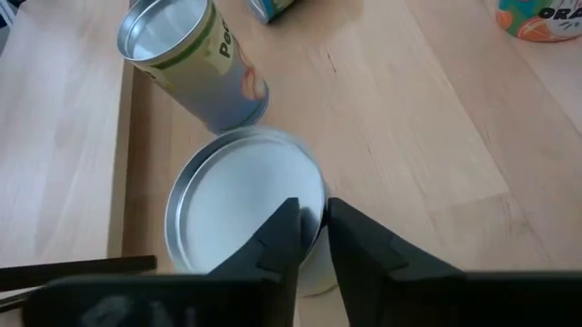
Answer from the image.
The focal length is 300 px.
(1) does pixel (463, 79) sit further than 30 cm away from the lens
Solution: No
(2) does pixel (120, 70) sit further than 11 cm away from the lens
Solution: Yes
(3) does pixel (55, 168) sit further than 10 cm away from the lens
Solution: Yes
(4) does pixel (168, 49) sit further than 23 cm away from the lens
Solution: No
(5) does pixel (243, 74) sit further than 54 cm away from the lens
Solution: No
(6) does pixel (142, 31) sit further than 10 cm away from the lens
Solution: Yes
